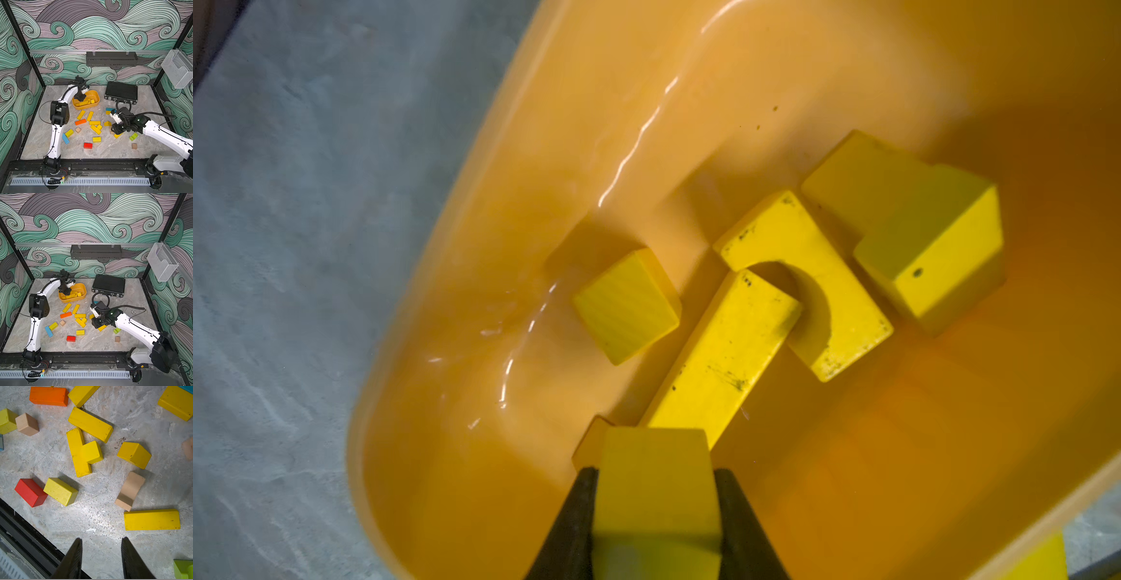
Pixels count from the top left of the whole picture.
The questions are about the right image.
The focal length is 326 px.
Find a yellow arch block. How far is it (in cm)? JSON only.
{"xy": [841, 301], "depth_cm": 11.2}
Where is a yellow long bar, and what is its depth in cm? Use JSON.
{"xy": [725, 361], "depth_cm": 12.7}
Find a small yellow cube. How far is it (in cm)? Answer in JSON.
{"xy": [626, 305], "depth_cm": 11.8}
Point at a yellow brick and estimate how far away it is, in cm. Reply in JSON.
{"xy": [935, 255], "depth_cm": 9.6}
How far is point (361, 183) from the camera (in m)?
0.156
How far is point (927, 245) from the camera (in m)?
0.095
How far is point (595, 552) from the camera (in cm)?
6.1
